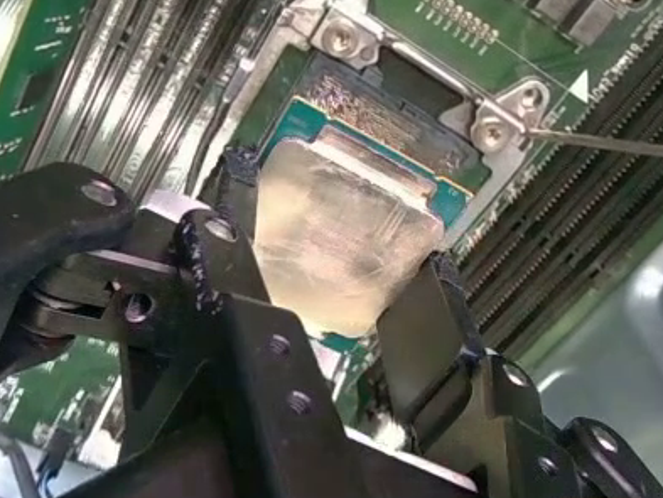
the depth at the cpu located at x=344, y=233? 0.146 m.
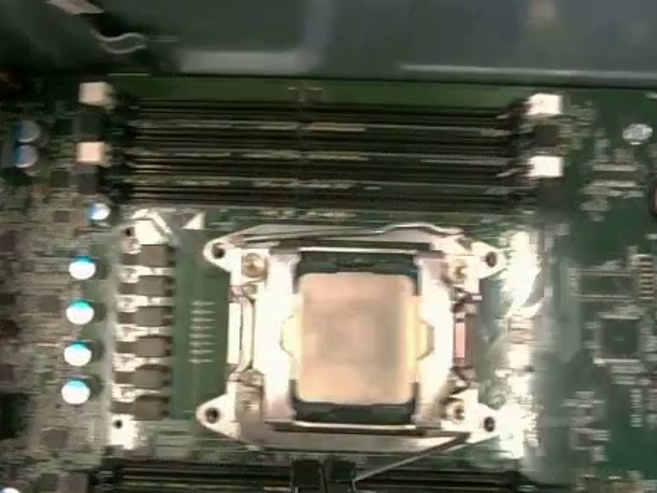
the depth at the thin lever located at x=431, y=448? 0.196 m.
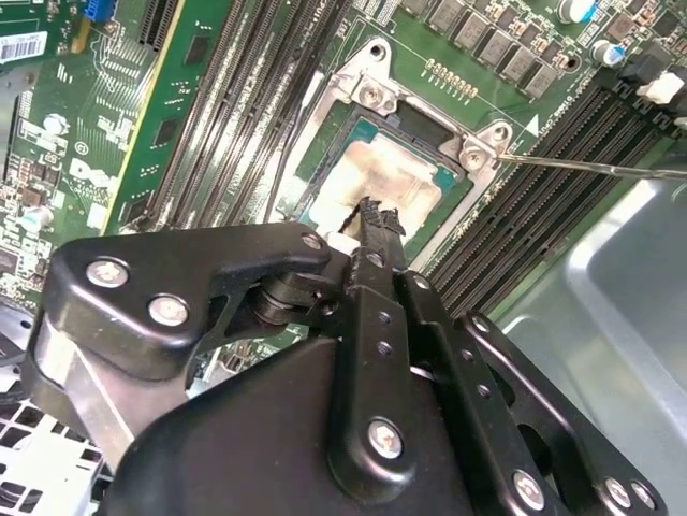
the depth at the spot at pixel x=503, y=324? 0.209 m.
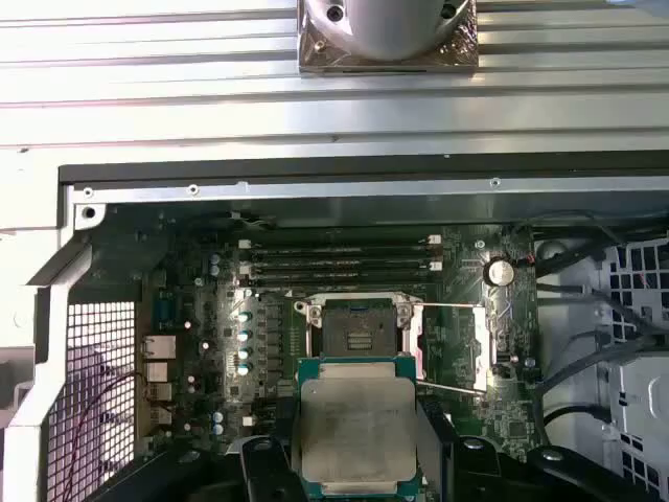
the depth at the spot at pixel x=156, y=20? 0.376 m.
